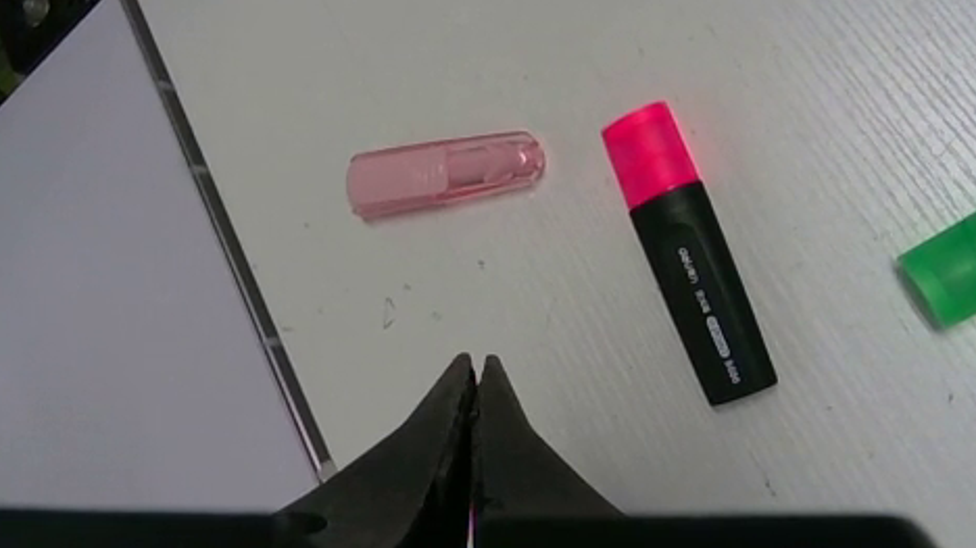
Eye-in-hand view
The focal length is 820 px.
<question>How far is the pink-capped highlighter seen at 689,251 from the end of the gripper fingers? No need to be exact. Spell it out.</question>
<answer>Fourteen centimetres</answer>
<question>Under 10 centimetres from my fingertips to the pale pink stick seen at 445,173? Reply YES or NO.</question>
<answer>NO</answer>
